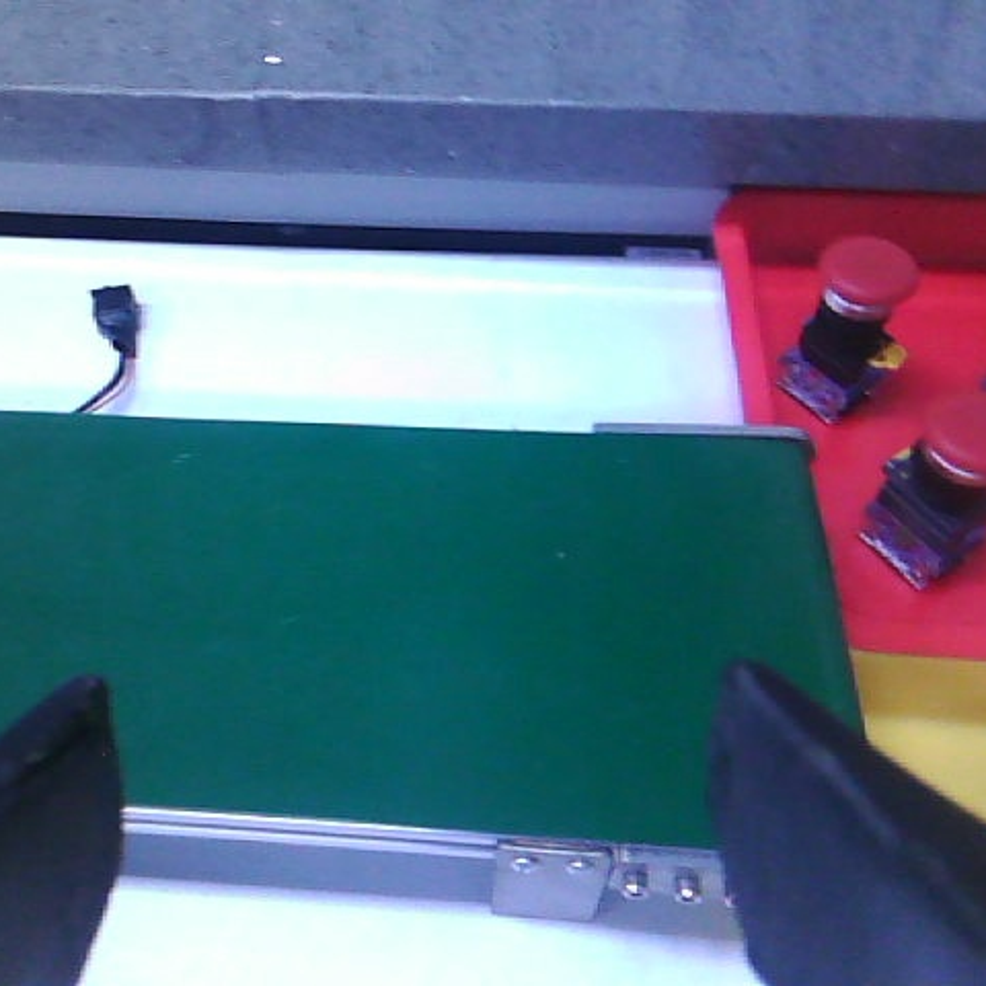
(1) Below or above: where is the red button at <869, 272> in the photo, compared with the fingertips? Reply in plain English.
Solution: In the photo, the red button at <869, 272> is above the fingertips.
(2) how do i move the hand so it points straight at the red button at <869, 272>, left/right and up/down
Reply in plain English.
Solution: You'd go 6.9 in to the right and 0.1 in up.
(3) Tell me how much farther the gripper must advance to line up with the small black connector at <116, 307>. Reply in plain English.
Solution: Around 15.6 in forward.
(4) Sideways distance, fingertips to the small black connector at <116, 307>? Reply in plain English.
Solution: Should be 5.9 in to the left.
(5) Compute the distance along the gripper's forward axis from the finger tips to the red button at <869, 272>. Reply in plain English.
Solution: Around 12.0 in forward.
